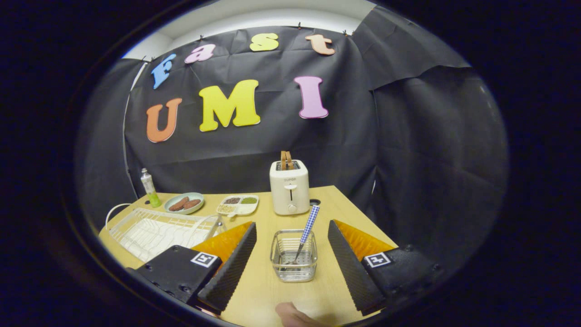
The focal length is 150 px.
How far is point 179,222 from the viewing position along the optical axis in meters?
0.354

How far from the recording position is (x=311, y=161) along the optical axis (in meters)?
0.812

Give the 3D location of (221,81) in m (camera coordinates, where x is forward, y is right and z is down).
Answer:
(0.626, -0.430, -0.582)

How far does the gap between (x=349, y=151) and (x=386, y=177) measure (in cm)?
29.7

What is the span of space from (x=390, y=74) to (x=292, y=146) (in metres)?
0.761

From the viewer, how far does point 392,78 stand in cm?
49.8

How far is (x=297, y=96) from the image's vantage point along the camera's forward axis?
0.722 metres

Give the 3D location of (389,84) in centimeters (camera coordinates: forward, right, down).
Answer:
(54.7, 52.8, -53.4)

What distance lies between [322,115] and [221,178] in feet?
2.285

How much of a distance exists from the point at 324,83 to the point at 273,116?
0.389 metres

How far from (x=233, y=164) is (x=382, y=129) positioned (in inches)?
35.00

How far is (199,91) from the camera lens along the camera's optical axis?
61.4 cm

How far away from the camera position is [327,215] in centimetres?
45.7

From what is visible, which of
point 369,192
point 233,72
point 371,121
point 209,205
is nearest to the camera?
point 209,205

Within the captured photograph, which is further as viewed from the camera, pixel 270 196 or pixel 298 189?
pixel 270 196

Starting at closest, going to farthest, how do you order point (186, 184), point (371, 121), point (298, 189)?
point (298, 189), point (186, 184), point (371, 121)

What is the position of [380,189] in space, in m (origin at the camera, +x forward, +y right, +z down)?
(0.808, 0.544, 0.157)

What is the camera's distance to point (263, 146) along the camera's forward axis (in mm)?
752

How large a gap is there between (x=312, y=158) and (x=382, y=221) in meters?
0.655

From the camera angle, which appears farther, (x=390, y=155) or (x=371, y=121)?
(x=371, y=121)

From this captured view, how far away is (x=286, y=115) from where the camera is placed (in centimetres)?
73.7

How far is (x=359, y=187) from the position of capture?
894 millimetres

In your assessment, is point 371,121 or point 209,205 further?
point 371,121
